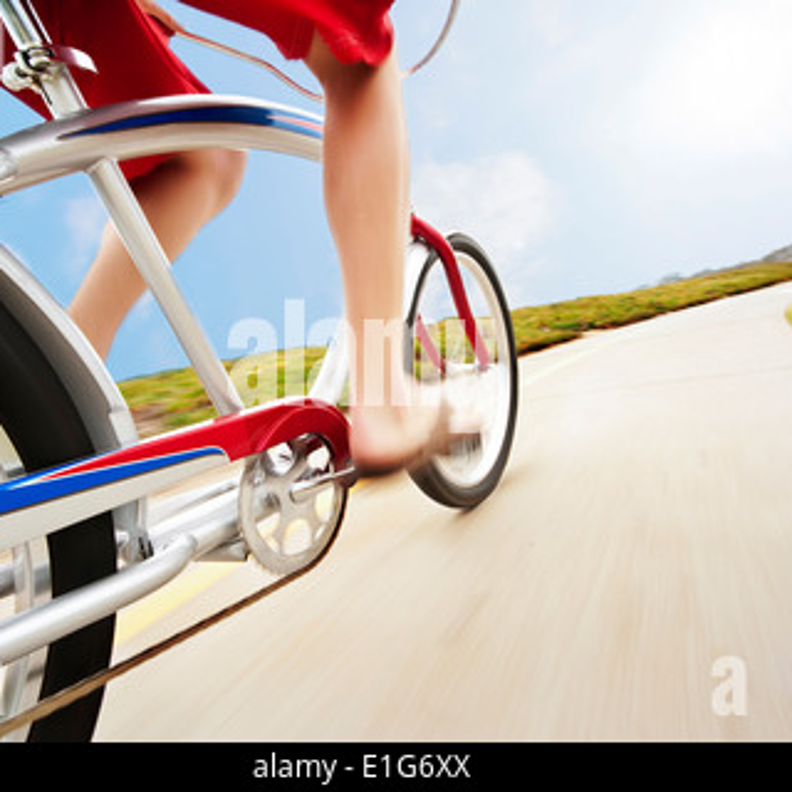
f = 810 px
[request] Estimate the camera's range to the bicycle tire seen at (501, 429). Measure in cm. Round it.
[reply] Around 189 centimeters
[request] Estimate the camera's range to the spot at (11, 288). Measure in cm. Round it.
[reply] Around 85 centimeters
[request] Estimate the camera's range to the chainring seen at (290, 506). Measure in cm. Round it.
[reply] Around 116 centimeters
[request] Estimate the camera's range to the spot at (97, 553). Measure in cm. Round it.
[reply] Around 93 centimeters
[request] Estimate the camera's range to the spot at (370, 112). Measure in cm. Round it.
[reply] Around 115 centimeters
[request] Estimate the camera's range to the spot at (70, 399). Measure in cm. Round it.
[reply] Around 90 centimeters
